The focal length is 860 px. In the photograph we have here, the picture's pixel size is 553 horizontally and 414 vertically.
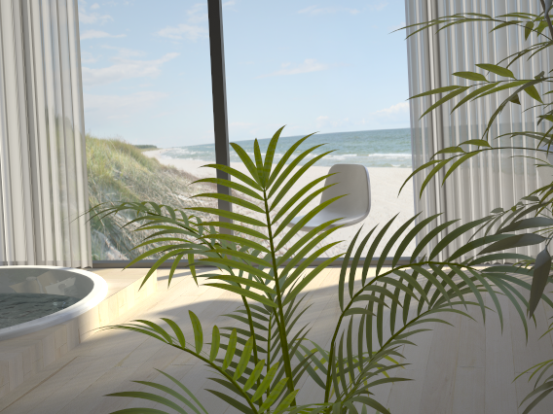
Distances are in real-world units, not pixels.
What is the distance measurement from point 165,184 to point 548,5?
14.6 meters

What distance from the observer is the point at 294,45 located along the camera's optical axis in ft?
50.7

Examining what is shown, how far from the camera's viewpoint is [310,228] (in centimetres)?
480

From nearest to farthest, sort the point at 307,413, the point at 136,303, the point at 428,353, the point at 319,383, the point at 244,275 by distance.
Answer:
the point at 307,413
the point at 319,383
the point at 428,353
the point at 136,303
the point at 244,275

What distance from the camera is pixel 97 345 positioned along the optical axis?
423 cm

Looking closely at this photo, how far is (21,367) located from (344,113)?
1224 centimetres

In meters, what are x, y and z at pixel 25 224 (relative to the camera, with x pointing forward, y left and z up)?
(5.81, 1.62, -0.10)

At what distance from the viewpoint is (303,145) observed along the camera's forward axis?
15.7 metres

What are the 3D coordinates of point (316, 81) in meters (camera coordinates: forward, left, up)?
(15.54, -0.73, 2.28)

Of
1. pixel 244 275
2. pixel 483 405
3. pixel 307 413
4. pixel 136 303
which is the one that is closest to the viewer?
pixel 307 413

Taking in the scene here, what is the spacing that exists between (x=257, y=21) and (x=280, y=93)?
54.0 inches

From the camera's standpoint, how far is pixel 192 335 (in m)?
4.27

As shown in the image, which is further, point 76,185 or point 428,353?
point 76,185

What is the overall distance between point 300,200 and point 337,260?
34.3ft

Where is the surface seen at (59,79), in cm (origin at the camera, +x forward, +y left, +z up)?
(563, 139, 83)

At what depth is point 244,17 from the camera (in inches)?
605

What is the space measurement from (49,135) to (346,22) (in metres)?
10.4

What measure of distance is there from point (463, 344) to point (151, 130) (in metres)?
12.1

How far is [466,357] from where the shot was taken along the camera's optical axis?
3688 mm

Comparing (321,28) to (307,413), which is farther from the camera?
(321,28)

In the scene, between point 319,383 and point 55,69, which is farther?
point 55,69

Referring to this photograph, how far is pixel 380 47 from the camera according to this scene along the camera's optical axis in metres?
15.3

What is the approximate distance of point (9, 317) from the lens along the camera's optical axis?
4.75 meters
